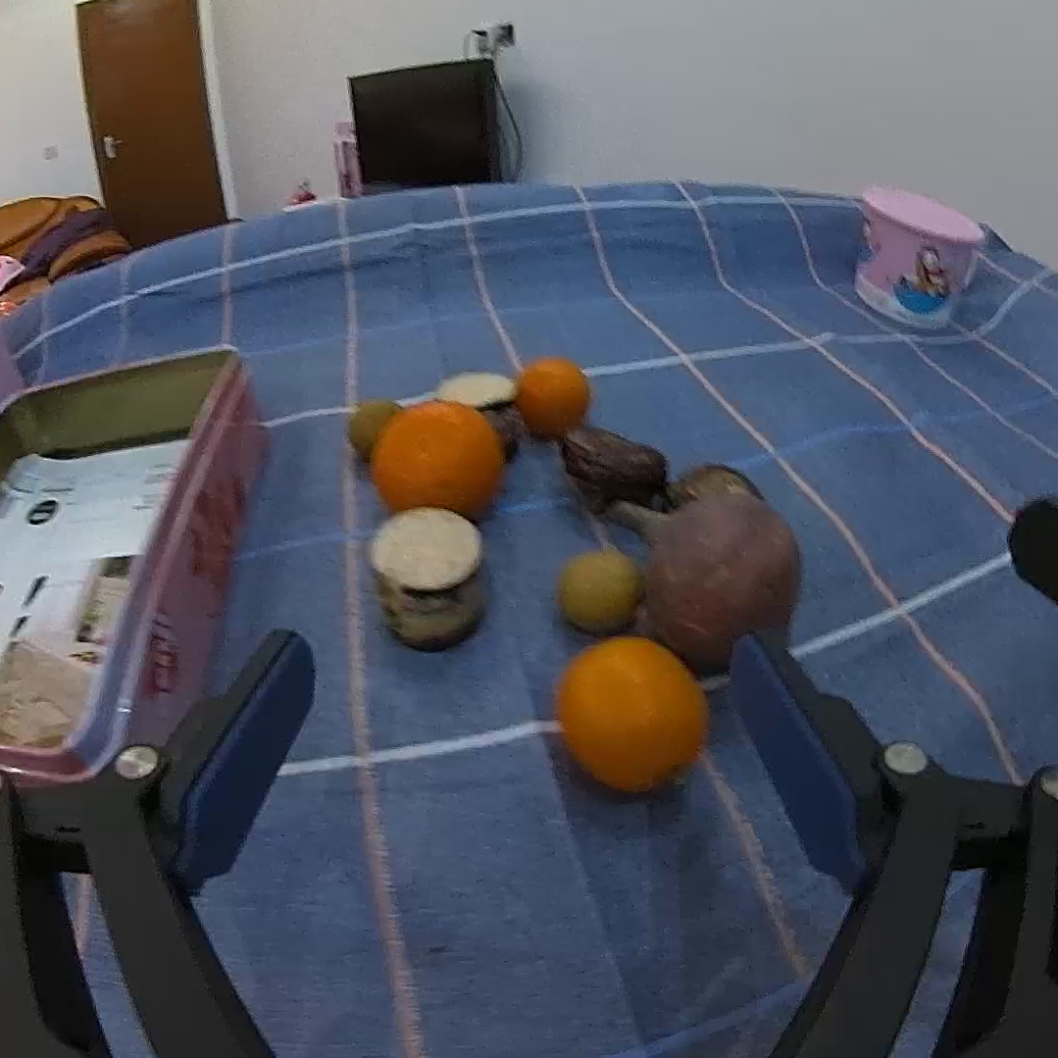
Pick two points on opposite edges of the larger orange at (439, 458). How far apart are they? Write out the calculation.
True size ≈ 4.6 cm
Opposite edges: (373, 451), (505, 466)
Size in pixels = √((505 − 373)² + (466 − 451)²) = 133 px
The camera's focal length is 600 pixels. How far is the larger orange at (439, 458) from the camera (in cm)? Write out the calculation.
Distance from the camera = focal length × true size / size in pixels = 600 × 4.6 / 133 = 20.8 cm
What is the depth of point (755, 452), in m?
0.246
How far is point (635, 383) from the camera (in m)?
0.296
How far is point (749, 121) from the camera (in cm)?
103.7
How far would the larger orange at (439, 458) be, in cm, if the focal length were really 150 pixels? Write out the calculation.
Distance from the camera = focal length × true size / size in pixels = 150 × 4.6 / 133 = 5.2 cm
